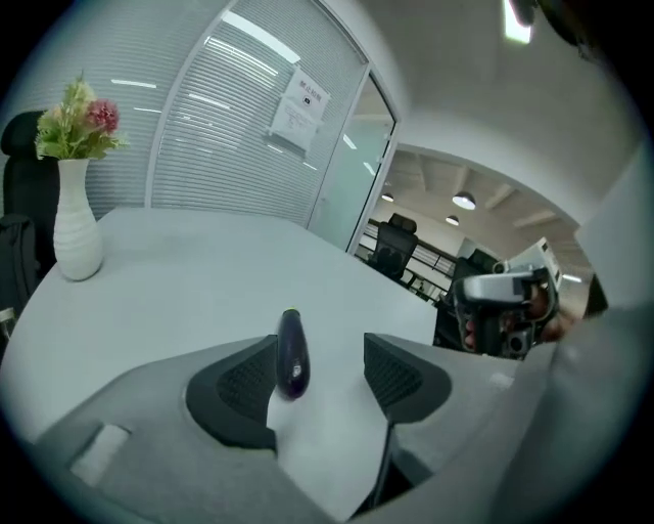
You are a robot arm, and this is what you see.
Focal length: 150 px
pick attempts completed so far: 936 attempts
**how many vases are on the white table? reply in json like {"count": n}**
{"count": 1}

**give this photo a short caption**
gripper reaching toward an eggplant

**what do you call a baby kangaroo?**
a joey

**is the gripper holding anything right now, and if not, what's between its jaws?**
it isn't clearly holding anything, but there's a dark purple eggplant between its open jaws.

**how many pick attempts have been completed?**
936 pick attempts have been completed so far.

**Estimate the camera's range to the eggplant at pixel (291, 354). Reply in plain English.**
The range from the camera to the eggplant at pixel (291, 354) is 0.165 metres.

